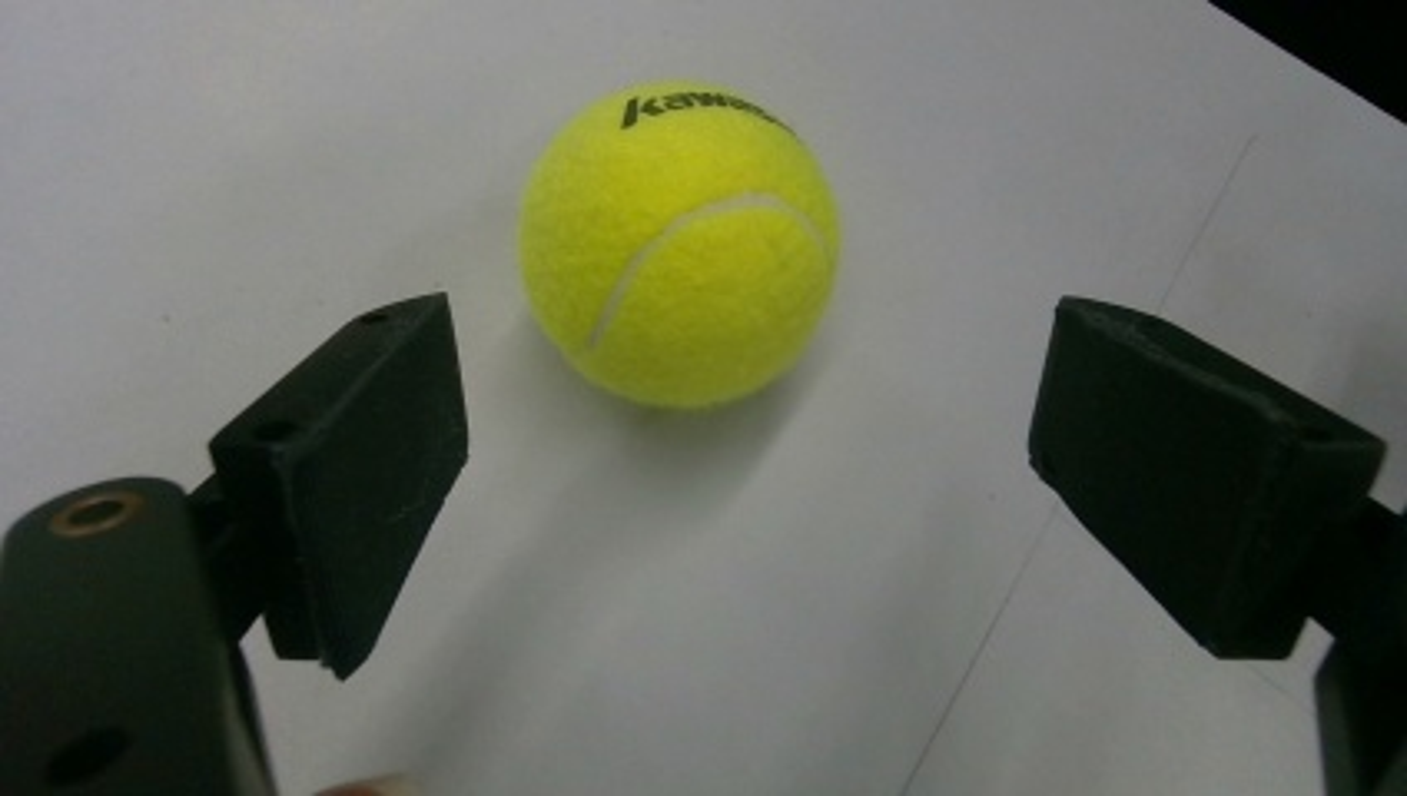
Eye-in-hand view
Looking at the yellow-green tennis ball at (681, 223), how wide is it?
A: 0.03m B: 0.13m C: 0.29m D: 0.06m
=> D
Compute the depth of the yellow-green tennis ball at (681, 223) in camera coordinates.
A: 0.27m B: 0.12m
=> B
